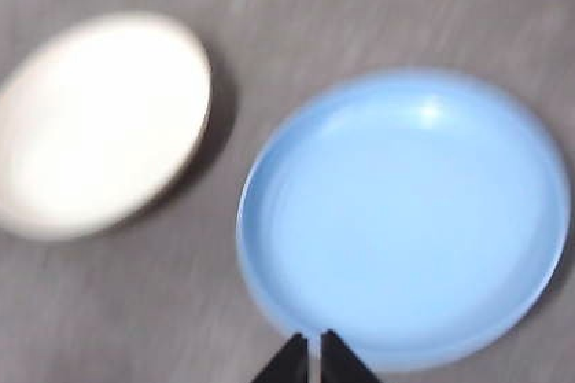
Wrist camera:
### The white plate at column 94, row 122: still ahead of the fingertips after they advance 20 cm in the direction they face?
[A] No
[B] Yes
B

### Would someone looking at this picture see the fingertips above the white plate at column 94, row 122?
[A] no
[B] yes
A

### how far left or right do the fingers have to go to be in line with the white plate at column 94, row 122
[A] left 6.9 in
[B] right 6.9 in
A

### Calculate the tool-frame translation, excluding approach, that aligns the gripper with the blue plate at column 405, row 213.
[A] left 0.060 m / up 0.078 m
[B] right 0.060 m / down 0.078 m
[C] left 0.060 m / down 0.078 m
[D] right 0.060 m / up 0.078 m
B

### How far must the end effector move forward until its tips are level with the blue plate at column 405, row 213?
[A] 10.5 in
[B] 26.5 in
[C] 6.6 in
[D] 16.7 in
A

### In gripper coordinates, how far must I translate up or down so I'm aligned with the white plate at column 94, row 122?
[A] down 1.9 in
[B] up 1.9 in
A

